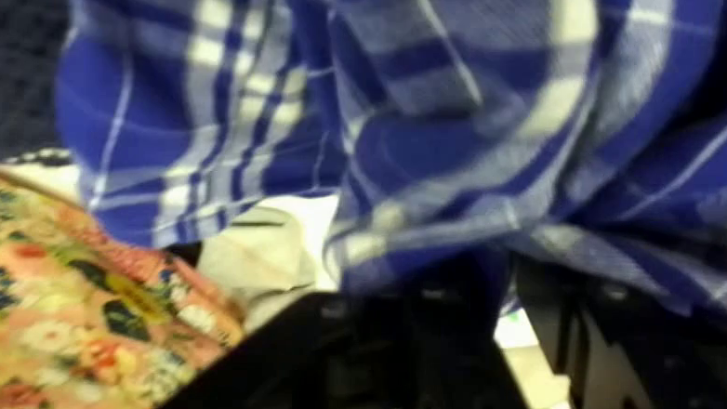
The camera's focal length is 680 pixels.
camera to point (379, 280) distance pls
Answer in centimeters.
12.3 cm.

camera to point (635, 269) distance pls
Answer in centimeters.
11.6 cm.

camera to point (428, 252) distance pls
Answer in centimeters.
11.6 cm.

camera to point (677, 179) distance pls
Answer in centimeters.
10.7 cm.

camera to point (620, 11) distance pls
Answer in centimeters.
9.8 cm.

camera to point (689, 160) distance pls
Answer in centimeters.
10.6 cm.

